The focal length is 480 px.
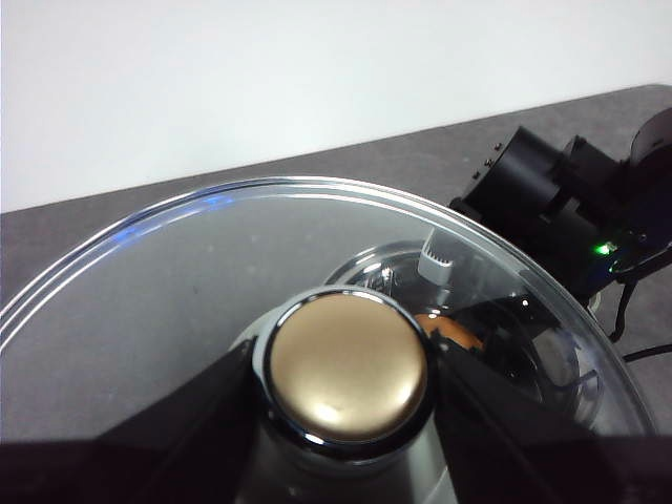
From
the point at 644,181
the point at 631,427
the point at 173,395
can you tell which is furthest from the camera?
the point at 644,181

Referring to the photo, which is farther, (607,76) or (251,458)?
(607,76)

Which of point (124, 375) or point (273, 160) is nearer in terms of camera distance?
point (124, 375)

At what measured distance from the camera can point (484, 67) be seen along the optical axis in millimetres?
843

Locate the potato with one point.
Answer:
(454, 334)

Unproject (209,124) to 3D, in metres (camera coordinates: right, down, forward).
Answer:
(-0.214, -0.205, 0.762)

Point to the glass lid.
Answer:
(189, 273)

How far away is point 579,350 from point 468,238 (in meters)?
0.066

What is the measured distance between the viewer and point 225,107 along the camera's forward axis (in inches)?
29.57

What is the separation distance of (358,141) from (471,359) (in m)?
0.795

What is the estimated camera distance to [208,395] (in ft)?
0.309

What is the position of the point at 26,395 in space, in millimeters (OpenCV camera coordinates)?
(-121, 54, 182)

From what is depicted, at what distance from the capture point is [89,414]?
19.5cm

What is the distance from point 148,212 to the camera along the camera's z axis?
201 mm

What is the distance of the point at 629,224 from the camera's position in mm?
270

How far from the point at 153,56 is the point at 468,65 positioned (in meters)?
0.510

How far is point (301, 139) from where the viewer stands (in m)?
0.828

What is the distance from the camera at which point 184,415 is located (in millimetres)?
87

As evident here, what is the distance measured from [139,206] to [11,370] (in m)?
0.646
